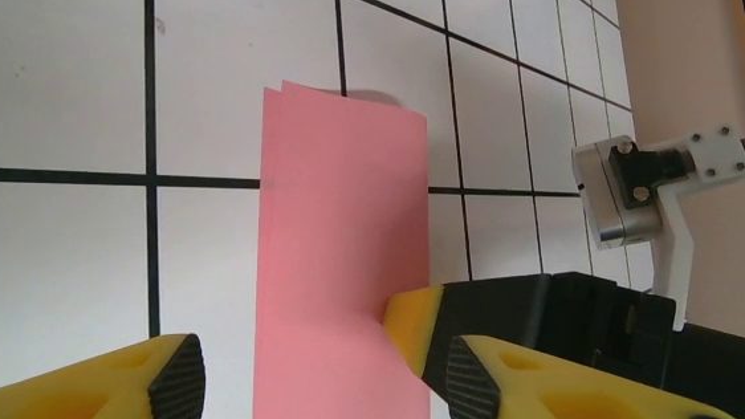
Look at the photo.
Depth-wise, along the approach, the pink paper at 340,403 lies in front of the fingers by 8.6 cm.
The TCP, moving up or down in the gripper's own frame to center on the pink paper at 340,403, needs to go 11.7 cm down.
